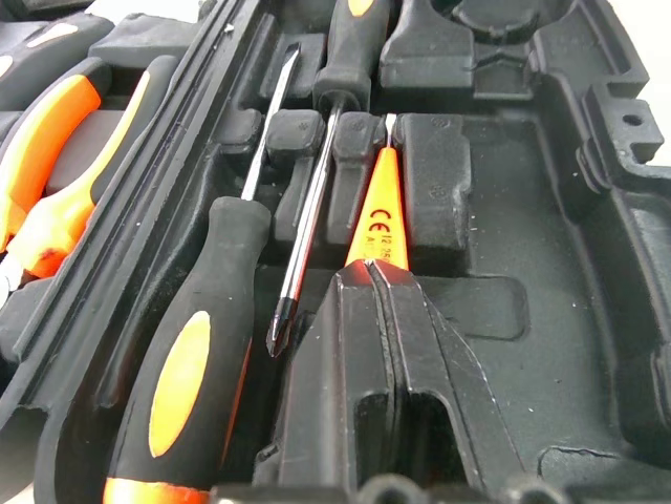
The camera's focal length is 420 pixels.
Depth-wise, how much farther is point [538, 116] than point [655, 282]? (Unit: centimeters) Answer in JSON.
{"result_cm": 5.2}
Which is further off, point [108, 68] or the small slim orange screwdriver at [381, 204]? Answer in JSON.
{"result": "point [108, 68]"}
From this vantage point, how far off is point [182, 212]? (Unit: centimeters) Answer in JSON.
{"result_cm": 12.2}
